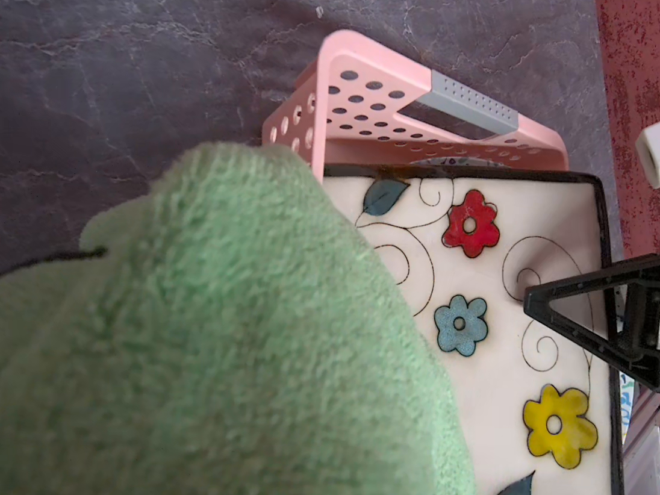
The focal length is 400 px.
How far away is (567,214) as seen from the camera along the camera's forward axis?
25.5 centimetres

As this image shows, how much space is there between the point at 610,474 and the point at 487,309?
134 millimetres

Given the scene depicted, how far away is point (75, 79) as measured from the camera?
20.3cm

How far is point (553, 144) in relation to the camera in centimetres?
27.0

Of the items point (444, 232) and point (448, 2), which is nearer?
point (444, 232)

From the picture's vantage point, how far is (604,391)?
0.243 m

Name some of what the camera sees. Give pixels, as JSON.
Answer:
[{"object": "fluffy green cloth", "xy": [170, 406]}]

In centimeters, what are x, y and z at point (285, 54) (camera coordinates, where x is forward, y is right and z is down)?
(25.8, -2.4, -10.9)

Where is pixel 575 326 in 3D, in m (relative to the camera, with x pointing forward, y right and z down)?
(0.212, 0.142, 0.043)

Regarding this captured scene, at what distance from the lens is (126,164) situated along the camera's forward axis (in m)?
0.210

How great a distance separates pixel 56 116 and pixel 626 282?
0.282 m

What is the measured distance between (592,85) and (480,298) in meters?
0.414

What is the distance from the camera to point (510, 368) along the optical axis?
0.791ft

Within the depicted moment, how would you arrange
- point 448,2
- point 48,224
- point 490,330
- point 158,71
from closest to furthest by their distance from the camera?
point 48,224, point 158,71, point 490,330, point 448,2

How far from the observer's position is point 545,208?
0.255 m

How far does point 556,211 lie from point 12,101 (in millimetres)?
291

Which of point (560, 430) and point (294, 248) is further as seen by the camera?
point (560, 430)

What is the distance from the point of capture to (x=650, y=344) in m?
0.183
